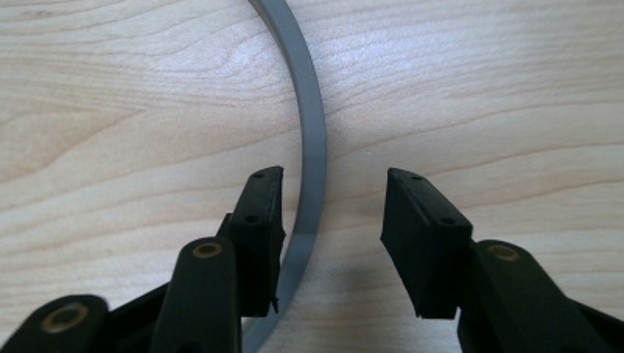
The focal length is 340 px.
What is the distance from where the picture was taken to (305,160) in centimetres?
9.6

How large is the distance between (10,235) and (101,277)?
42 millimetres

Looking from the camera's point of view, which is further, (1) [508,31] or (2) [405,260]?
(1) [508,31]

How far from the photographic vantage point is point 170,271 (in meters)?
0.128

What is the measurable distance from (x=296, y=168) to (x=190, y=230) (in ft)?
0.153

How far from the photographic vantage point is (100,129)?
0.130 m

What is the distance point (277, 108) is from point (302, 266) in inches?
2.29

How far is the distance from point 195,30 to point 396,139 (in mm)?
87

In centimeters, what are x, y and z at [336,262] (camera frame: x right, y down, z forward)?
(0.9, 3.1, 12.4)

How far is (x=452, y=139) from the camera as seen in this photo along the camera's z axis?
12.3cm

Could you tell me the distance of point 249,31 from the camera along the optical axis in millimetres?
128

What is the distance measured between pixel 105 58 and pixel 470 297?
5.83 inches

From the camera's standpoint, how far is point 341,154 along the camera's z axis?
125 mm

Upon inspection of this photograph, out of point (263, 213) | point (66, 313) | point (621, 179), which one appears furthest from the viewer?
point (621, 179)

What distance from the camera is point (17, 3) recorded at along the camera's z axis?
0.133 meters

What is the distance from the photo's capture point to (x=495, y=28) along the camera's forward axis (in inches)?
4.83

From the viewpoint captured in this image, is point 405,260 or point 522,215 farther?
point 522,215

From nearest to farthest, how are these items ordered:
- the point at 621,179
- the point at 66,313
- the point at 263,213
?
the point at 66,313, the point at 263,213, the point at 621,179

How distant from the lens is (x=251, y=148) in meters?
0.127

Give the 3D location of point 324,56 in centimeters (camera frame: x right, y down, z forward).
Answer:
(0.5, -4.5, 12.6)

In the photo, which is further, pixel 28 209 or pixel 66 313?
pixel 28 209

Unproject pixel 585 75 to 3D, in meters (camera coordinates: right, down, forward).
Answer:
(0.097, -0.036, 0.121)

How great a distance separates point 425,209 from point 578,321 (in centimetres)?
3.1
